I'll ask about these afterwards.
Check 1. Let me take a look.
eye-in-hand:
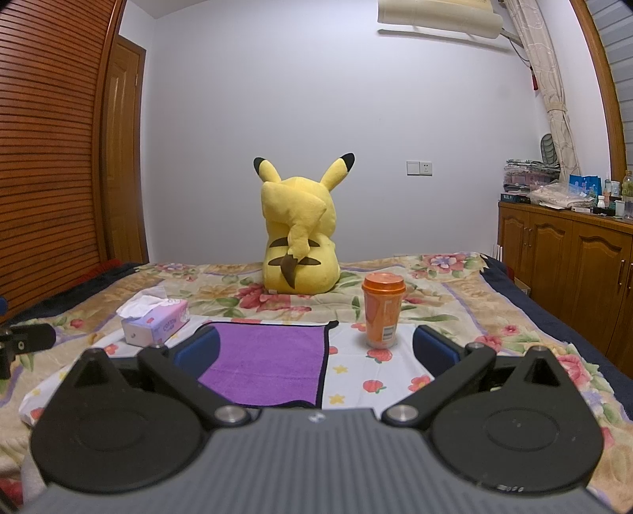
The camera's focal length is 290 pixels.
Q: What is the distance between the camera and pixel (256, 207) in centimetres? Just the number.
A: 185.4
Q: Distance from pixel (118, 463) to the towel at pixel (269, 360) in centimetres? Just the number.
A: 48.6
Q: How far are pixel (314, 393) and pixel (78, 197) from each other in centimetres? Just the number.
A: 104.5
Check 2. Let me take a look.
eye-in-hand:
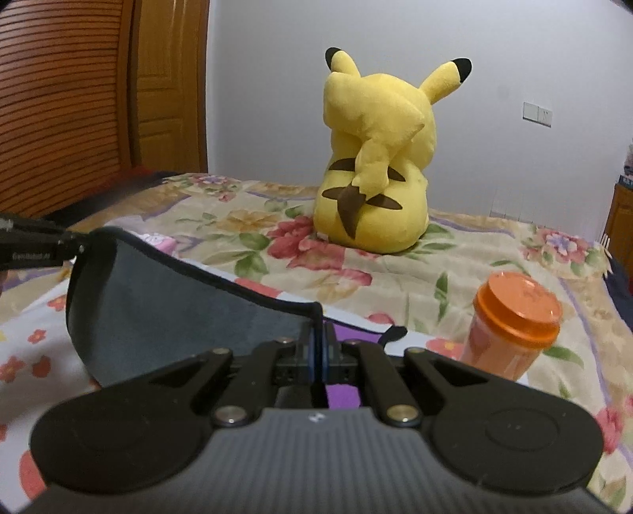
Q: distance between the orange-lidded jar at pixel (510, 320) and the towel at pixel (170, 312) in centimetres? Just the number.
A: 23.6
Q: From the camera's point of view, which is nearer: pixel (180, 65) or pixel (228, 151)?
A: pixel (180, 65)
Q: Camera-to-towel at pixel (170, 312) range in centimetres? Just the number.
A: 17.7
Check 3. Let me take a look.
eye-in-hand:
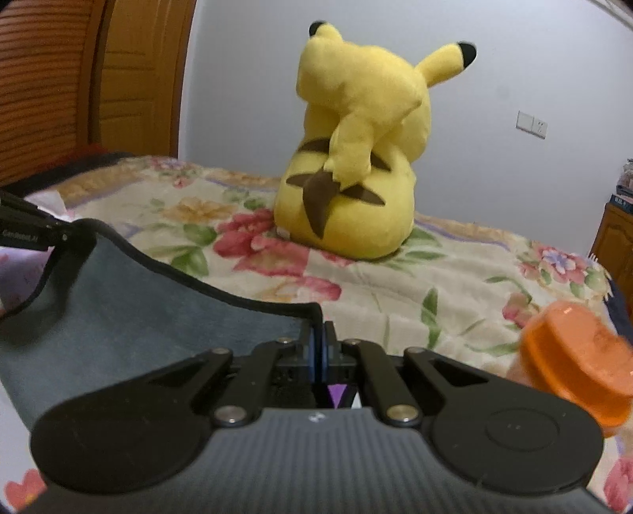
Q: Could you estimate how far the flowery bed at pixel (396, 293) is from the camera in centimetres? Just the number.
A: 38.6
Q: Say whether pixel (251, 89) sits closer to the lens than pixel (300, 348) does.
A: no
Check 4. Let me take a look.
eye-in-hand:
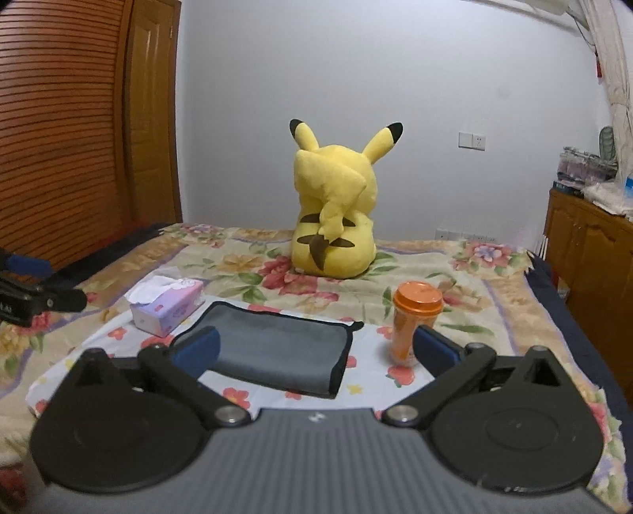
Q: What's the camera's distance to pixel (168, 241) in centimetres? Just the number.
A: 96.0
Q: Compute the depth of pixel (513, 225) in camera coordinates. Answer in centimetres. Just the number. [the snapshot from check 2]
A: 67.6
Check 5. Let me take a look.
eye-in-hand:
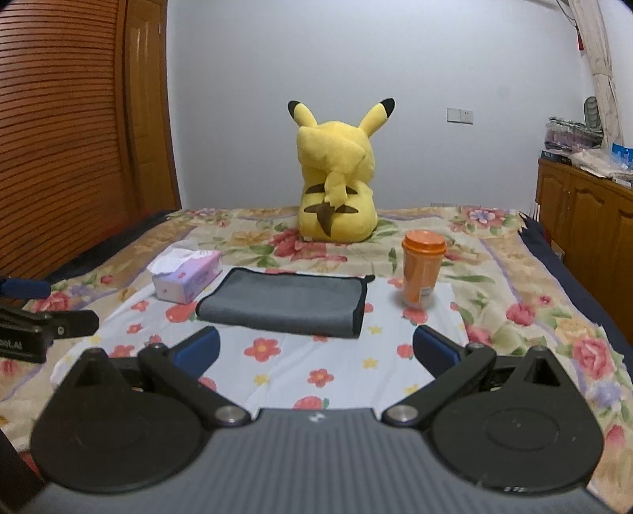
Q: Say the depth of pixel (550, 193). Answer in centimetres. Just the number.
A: 133.3
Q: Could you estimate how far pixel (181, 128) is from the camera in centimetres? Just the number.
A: 180.5
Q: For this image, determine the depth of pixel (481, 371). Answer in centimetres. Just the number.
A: 7.2
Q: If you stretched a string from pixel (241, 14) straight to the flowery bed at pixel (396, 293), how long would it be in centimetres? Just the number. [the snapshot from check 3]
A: 173.5
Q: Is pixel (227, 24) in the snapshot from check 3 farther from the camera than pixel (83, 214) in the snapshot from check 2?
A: yes
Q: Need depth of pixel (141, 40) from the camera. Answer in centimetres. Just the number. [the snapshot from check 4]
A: 120.0
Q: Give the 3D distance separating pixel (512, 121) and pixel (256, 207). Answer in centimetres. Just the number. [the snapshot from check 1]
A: 188.6
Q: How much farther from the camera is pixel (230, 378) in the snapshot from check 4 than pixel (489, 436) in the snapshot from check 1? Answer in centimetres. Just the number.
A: 38.2
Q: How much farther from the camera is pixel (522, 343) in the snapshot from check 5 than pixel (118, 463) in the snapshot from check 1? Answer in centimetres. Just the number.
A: 37.5
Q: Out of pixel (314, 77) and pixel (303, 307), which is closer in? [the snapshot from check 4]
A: pixel (303, 307)
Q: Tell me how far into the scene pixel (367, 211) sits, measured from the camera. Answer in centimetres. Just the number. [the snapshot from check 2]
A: 51.7
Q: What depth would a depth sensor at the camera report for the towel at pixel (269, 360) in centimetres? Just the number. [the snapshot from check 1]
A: 49.5
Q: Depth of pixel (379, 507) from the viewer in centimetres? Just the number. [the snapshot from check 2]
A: 3.1
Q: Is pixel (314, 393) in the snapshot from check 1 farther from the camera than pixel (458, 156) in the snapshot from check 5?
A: no
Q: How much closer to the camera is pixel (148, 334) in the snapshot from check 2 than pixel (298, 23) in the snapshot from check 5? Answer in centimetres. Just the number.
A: 119.7
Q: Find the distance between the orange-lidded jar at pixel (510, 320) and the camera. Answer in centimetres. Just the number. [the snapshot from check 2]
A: 17.3
